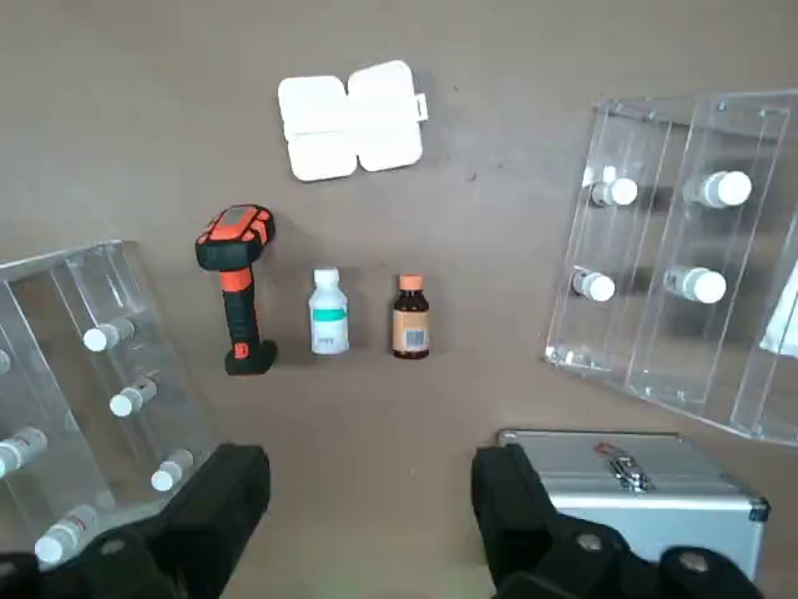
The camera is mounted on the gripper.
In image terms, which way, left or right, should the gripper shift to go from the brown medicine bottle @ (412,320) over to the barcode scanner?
Left
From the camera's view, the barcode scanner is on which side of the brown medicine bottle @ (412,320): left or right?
Left
